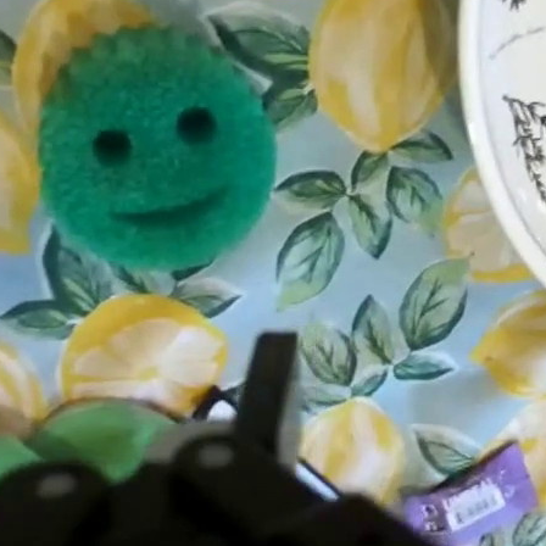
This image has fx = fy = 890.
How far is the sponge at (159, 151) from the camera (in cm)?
34.5
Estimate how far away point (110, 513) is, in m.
0.109
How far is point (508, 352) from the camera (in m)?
0.476
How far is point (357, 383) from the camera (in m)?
0.462
